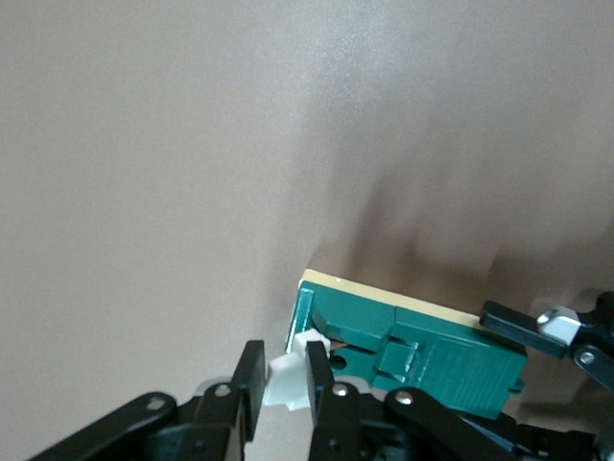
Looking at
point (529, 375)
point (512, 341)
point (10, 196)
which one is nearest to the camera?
point (512, 341)

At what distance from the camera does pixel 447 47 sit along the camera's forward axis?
0.562 feet

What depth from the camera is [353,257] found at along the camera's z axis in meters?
0.206

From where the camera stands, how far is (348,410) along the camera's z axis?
4.28 inches

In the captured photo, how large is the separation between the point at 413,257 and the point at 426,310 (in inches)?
1.12

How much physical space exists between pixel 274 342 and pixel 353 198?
0.102 m

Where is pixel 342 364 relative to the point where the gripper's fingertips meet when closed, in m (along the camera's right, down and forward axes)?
(0.026, 0.003, 0.012)

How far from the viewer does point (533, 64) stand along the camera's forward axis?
16.7 cm

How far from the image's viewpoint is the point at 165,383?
0.253m

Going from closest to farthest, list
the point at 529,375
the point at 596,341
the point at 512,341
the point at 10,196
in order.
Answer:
the point at 596,341 → the point at 512,341 → the point at 529,375 → the point at 10,196

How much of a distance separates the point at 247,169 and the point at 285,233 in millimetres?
41

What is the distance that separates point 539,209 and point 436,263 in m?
0.056

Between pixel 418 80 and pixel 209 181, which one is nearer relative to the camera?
pixel 418 80

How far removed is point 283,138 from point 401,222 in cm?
7.6

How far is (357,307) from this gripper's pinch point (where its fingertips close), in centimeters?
4.6

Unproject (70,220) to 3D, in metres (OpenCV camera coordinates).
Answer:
(-0.150, -0.007, 0.231)

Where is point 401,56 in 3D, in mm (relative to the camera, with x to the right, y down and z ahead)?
(44, -84, 176)

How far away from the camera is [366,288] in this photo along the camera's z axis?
20.4 centimetres

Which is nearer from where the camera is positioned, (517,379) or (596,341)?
(596,341)

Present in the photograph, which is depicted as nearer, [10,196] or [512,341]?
[512,341]

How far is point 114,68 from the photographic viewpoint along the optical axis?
0.659ft

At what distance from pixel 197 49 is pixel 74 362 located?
0.752 ft

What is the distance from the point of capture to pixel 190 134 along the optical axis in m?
0.203

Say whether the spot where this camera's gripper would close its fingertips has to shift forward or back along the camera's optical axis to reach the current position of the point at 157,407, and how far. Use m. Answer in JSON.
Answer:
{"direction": "back", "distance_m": 0.055}

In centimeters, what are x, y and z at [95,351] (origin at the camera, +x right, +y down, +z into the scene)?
(-14.9, 8.3, 25.6)

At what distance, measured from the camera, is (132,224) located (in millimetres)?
224

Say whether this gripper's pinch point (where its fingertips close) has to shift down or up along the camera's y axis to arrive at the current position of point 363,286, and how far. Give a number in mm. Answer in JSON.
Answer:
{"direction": "up", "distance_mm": 29}
